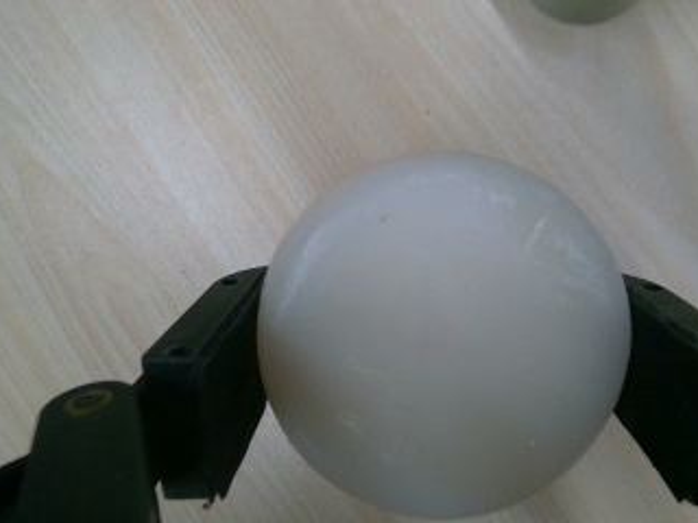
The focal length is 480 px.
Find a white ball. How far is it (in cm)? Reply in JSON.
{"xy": [446, 317], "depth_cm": 7.4}
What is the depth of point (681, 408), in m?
0.073
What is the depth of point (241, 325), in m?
0.080
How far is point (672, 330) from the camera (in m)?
0.075
